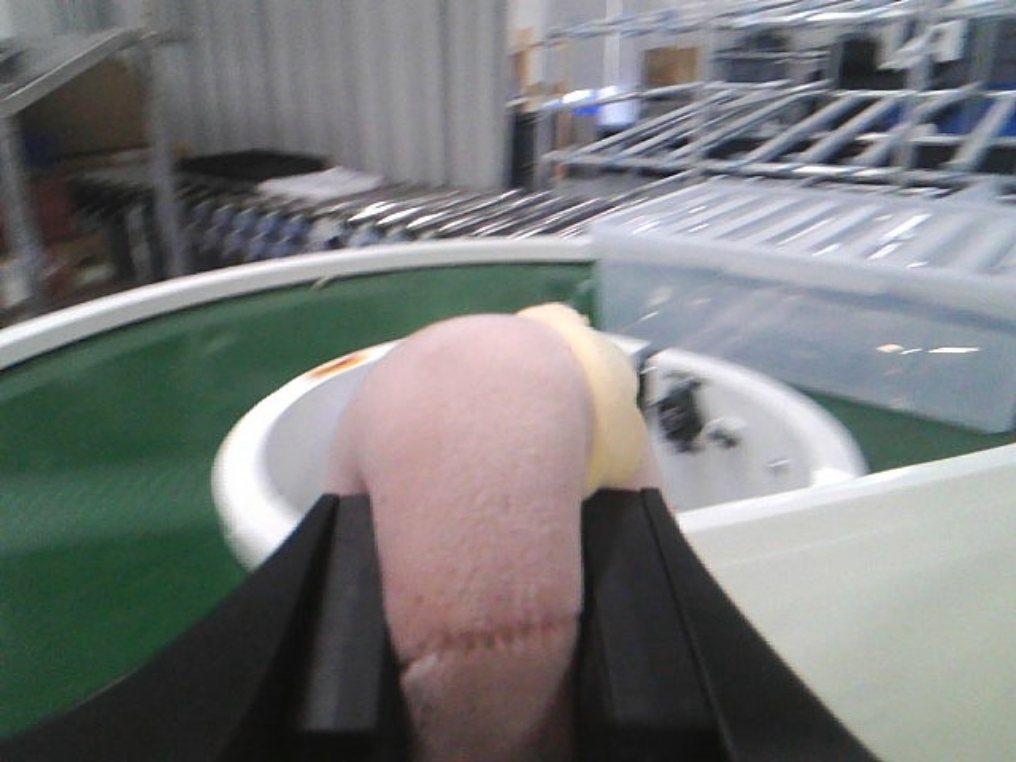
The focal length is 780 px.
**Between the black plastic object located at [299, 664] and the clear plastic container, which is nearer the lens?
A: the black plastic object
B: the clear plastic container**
A

